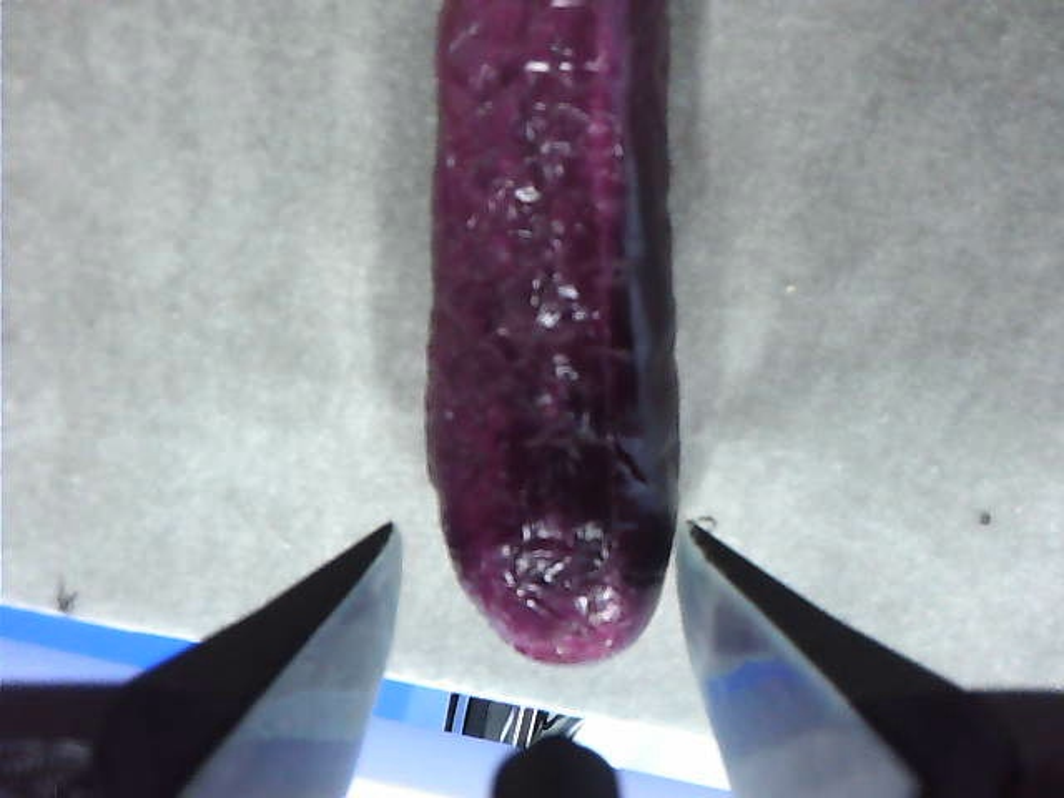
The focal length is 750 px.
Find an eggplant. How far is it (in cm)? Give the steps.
Position in the image: (549, 333)
Opposite edges: (429, 332), (672, 332)
Size in pixels = 672 − 429 = 243 px
Actual size ≈ 3.9 cm
Depth = focal length × actual size / size in pixels = 750 × 3.9 / 243 = 12.0 cm
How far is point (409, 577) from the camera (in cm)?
17.3
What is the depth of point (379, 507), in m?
0.167
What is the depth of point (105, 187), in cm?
14.7
